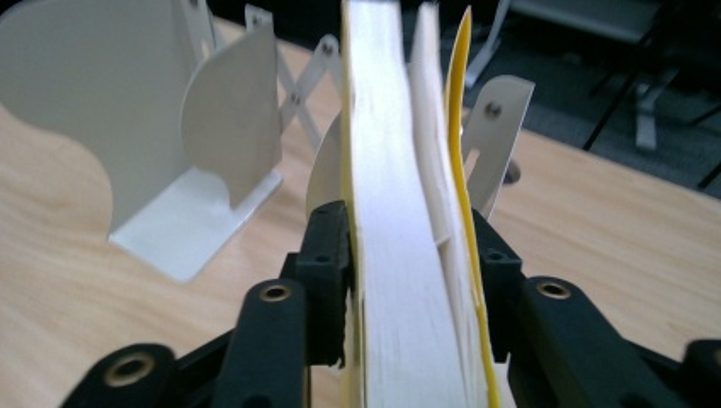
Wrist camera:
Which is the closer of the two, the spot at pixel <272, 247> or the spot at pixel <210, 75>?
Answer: spot at pixel <210, 75>
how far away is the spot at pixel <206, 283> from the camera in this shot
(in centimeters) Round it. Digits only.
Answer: 29
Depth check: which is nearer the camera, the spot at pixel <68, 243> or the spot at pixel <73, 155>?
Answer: spot at pixel <68, 243>
